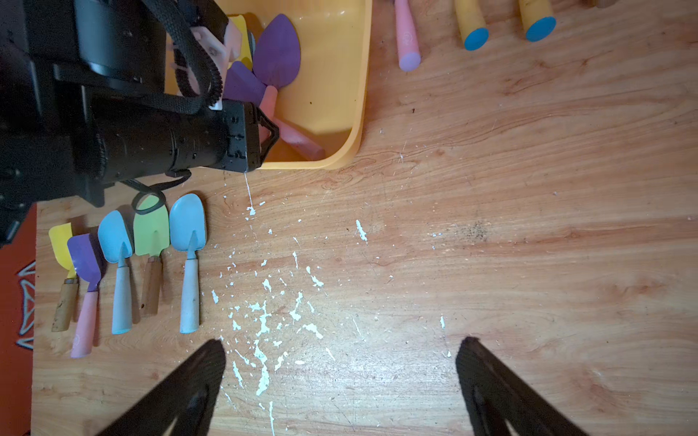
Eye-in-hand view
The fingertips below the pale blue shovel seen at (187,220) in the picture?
Yes.
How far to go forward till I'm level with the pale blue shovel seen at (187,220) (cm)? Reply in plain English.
Moving straight along its axis, the tool tip reaches the level of the pale blue shovel seen at (187,220) after 29.2 cm.
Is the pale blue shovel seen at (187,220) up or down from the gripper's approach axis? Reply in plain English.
In the gripper frame, pointing straight at the pale blue shovel seen at (187,220) requires the gripper to move down.
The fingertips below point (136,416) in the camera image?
No.
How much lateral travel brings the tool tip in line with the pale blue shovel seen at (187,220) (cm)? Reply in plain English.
The TCP must translate sideways to align with the pale blue shovel seen at (187,220), by 25.7 cm left.
